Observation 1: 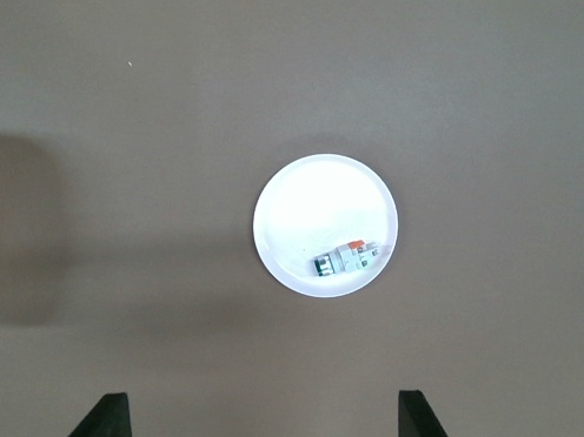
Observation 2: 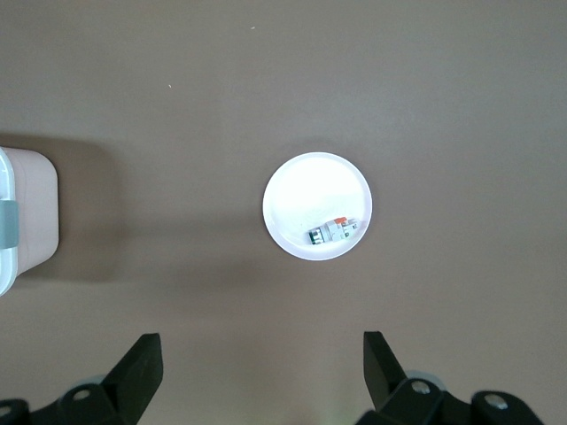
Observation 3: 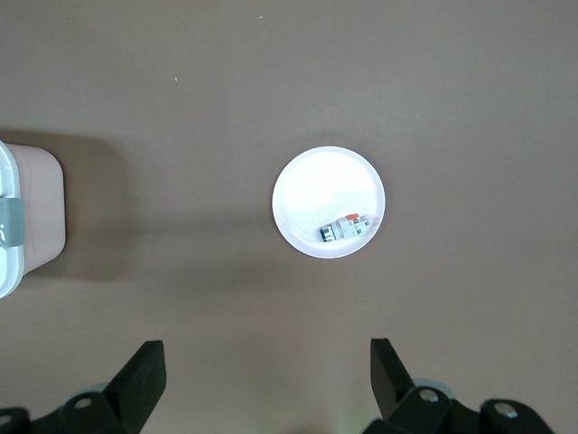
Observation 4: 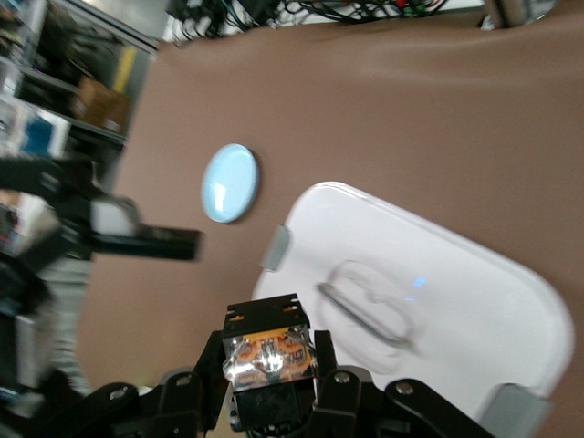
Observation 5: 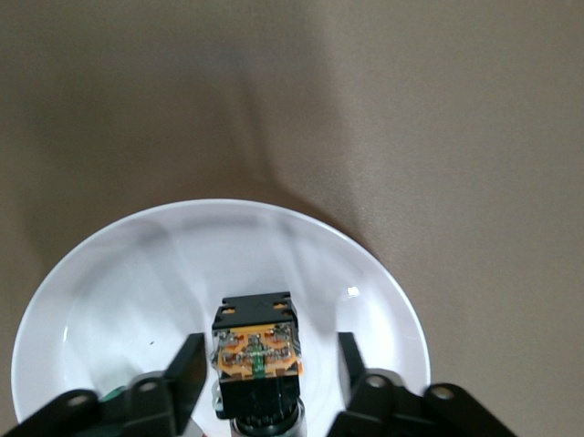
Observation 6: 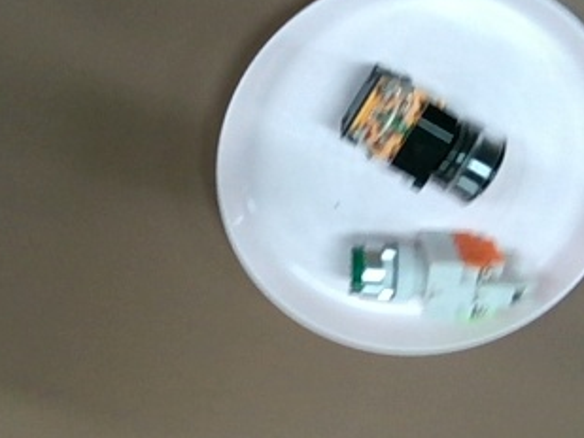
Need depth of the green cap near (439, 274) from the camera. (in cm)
33.9 cm

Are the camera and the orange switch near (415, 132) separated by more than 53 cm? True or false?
false

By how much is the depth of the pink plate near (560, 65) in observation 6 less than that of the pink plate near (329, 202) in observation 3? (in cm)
26.4 cm

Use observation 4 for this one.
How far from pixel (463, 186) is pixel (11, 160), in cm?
52.0 cm

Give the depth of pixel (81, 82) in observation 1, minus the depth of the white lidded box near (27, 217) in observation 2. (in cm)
7.8 cm

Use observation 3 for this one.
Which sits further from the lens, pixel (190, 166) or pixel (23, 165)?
pixel (190, 166)

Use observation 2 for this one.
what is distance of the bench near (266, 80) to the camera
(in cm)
56.9 cm

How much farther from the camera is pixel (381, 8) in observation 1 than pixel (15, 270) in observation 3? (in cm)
9.8 cm

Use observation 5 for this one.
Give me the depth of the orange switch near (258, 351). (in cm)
13.8 cm

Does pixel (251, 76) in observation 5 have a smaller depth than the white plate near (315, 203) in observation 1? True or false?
true

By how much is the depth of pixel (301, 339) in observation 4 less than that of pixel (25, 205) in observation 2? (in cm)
35.0 cm

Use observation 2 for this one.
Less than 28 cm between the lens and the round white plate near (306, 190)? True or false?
false

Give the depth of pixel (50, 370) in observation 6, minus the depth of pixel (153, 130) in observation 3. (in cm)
-18.4 cm

